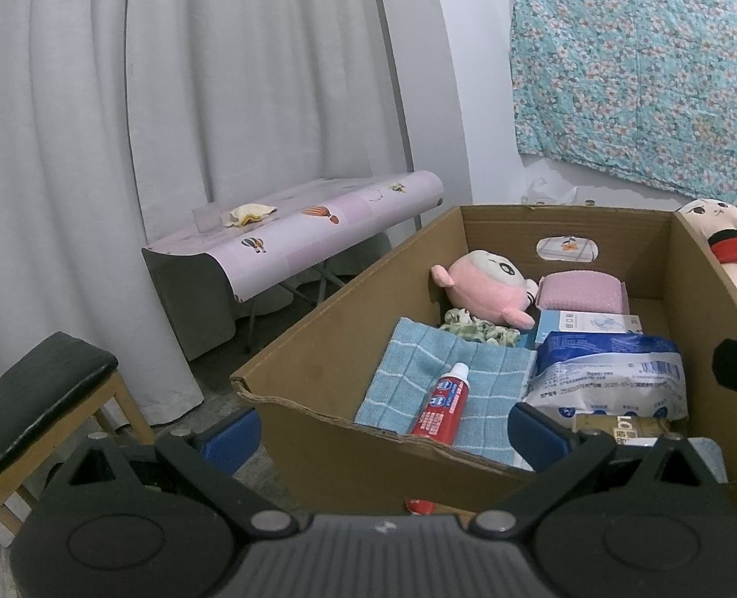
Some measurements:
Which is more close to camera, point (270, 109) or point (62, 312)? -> point (62, 312)
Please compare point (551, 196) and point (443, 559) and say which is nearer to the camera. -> point (443, 559)
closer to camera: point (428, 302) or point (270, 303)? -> point (428, 302)
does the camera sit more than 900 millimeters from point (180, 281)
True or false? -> True.
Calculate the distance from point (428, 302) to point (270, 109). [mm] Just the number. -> 1143
